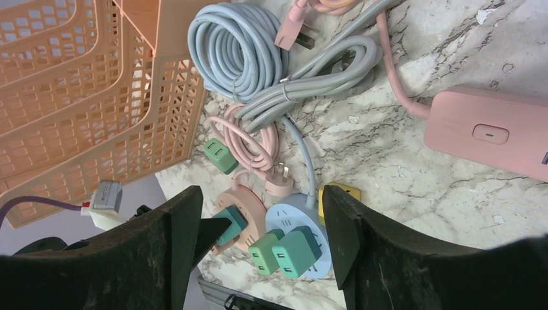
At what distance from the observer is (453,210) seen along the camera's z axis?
0.775ft

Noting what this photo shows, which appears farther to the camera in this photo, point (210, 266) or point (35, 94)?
point (210, 266)

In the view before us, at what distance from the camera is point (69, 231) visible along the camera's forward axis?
631mm

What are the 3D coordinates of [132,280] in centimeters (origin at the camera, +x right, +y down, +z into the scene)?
(-3.8, 3.3, 7.3)

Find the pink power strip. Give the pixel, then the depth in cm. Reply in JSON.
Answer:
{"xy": [490, 132], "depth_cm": 17.5}

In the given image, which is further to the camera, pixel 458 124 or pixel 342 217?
pixel 458 124

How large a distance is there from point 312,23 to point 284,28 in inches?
1.36

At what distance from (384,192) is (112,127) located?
43.6 cm

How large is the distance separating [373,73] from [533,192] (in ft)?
0.464

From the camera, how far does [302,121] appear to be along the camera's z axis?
1.041ft

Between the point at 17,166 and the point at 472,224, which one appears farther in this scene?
the point at 17,166

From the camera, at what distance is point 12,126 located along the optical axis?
0.433m

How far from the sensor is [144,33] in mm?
322

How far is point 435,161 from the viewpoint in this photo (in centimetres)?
23.2

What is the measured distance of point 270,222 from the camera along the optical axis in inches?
15.00

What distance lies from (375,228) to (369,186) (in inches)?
8.26

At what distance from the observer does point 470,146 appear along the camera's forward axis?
18.6 cm

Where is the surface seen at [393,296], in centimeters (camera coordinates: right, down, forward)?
(2.8, 3.3, 6.6)
